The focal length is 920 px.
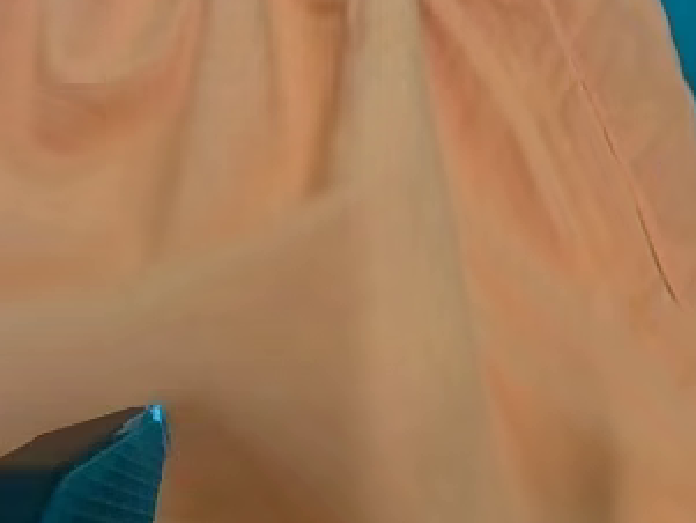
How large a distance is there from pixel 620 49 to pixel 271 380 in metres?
0.119

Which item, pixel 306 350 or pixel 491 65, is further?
pixel 491 65

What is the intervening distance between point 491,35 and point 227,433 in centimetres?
11.5

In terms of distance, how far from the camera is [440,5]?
0.637ft

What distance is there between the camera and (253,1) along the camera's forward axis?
0.176m

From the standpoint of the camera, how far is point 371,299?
12.6 cm

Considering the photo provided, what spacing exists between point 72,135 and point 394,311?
2.59 inches

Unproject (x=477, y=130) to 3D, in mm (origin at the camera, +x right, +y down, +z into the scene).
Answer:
(25, -25, 178)

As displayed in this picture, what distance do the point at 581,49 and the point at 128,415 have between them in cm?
13.4

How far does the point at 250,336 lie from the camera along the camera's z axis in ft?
0.390

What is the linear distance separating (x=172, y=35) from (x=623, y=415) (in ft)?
0.336

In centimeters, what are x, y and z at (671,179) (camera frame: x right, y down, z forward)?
(6.3, -1.6, 17.7)

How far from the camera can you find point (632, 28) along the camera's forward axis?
0.643 ft

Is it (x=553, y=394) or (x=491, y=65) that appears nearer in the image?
(x=553, y=394)

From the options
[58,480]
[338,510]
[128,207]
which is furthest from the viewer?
[128,207]

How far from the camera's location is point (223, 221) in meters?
0.143

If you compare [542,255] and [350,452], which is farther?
[542,255]

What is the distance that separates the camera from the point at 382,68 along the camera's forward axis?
16.7cm

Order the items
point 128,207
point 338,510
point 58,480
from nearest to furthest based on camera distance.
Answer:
point 58,480, point 338,510, point 128,207

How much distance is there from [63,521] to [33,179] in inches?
3.40

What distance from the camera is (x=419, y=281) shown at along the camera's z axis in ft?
0.439

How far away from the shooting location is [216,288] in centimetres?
12.5

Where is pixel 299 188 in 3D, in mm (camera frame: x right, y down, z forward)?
(-7, -11, 148)
